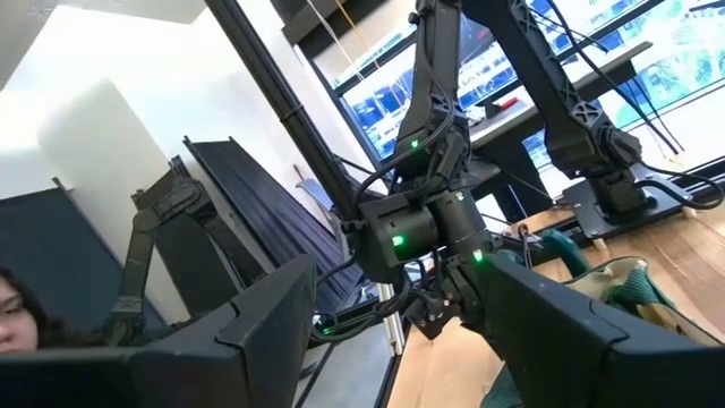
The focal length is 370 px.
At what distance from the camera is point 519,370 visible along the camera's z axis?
8.4 cm

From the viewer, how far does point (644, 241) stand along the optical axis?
46.2 cm

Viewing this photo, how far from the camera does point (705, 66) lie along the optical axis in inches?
103.63

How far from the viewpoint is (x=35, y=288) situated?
1.451 meters

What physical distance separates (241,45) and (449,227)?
44.1 centimetres

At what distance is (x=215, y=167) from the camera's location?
2.642 meters

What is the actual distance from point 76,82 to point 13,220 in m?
1.639

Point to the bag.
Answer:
(607, 278)

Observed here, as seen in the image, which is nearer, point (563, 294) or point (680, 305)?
point (563, 294)

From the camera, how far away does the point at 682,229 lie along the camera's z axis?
17.44 inches

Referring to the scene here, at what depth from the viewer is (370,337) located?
2.523 m

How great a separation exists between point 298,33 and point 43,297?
2.830 m

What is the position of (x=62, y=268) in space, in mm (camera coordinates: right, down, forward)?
(-1333, 282, 1572)

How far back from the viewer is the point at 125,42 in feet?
9.278

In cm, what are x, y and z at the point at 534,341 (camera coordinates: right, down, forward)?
(3.5, 3.0, 7.7)

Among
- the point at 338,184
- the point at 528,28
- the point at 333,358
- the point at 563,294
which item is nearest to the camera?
the point at 563,294

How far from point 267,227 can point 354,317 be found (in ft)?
7.024
